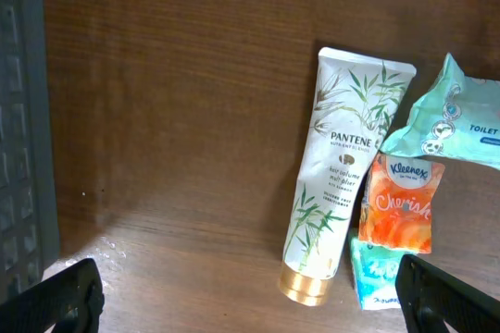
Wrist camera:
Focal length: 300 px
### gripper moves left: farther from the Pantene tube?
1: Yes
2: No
1

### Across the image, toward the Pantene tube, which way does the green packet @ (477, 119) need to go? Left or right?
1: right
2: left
2

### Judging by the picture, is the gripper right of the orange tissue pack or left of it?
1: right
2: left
2

